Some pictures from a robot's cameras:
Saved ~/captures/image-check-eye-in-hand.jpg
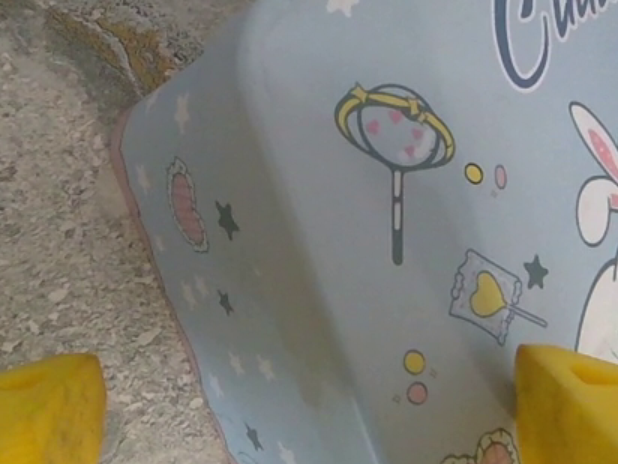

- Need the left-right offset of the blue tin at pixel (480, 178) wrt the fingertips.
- 0.028 metres right.
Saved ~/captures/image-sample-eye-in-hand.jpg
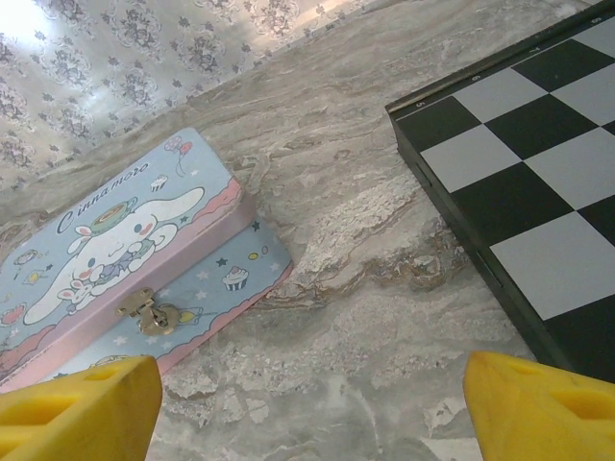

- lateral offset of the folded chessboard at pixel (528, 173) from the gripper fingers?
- 0.109 metres right.
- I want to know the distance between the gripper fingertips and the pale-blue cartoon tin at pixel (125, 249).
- 0.173 metres.
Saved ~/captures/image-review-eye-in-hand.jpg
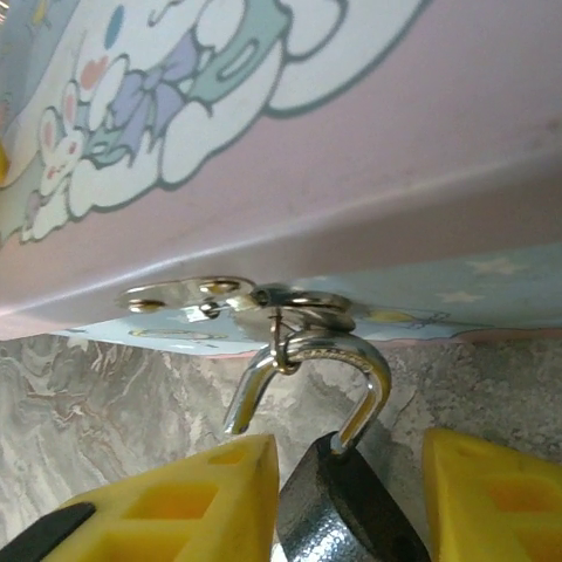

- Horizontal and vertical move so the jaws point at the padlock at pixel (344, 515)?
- 0.001 metres left, then 0.003 metres down.
